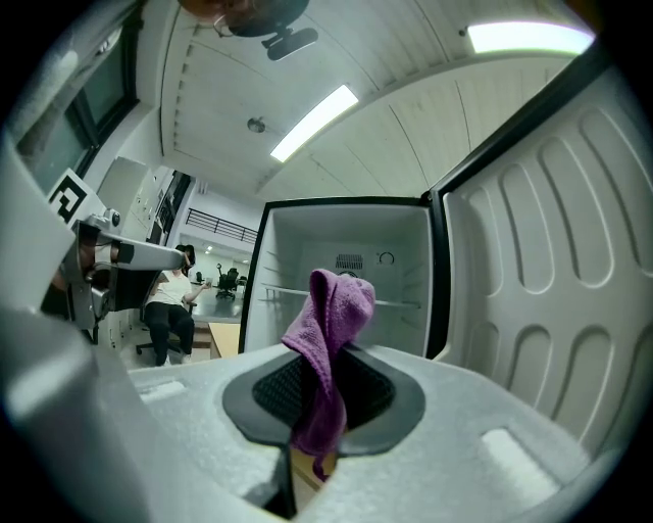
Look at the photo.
what's the real distance the purple cloth seen at (330,336) to the surface at (255,193)
Round it. Use a full sentence.
The distance of the purple cloth seen at (330,336) from the surface at (255,193) is about 320 centimeters.
distance from the surface at (456,199) to the surface at (428,181)? Round it. Use a full sentence.
The distance from the surface at (456,199) to the surface at (428,181) is 264 centimeters.
The purple cloth seen at (330,336) — depth? Round it. Use a full sentence.
The purple cloth seen at (330,336) has a depth from the camera of 9 centimeters.
How far does the camera sit from the surface at (456,199)? Round it. Use a full sentence.
The distance between the lens and the surface at (456,199) is 18 centimeters.
how far away is the surface at (258,331) from the camera in this shot
Round it. Use a full sentence.
By my estimate, the surface at (258,331) is 35 centimeters from the camera.
What is the distance between the camera and the surface at (255,193)? Round it. Use a full sentence.
Looking through the camera, the surface at (255,193) is about 264 centimeters away.
the depth at the surface at (355,165)? Round it. Use a full sentence.
The distance from the camera to the surface at (355,165) is 208 centimeters.
